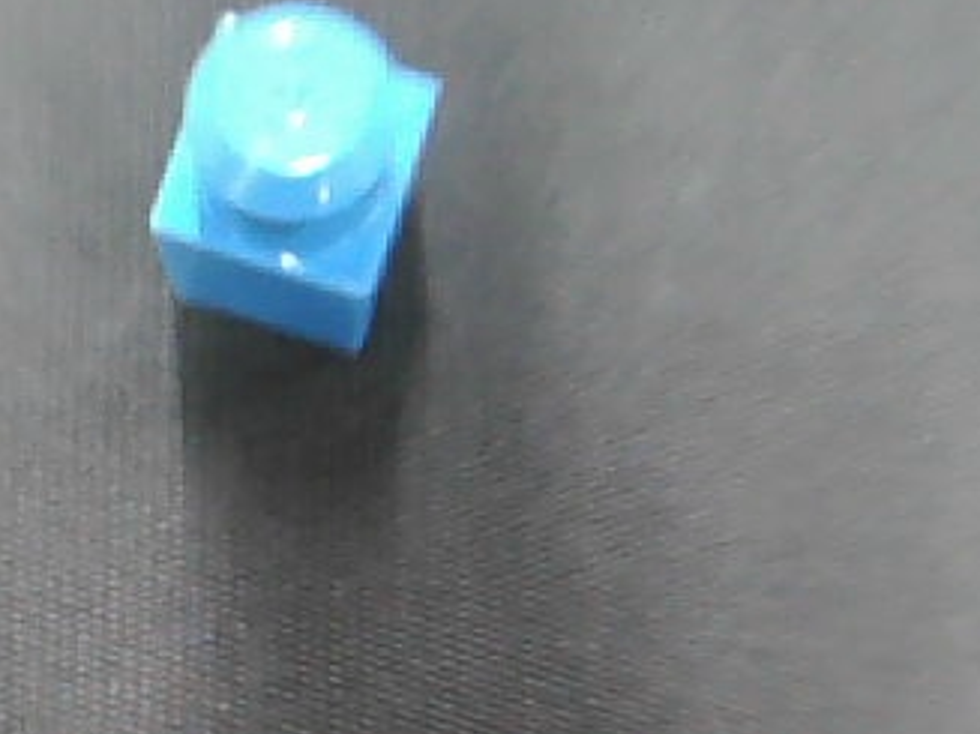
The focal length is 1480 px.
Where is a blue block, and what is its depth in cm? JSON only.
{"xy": [286, 193], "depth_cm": 19.7}
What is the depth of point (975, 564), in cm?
23.4
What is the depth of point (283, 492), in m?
0.240
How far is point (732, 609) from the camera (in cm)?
23.6
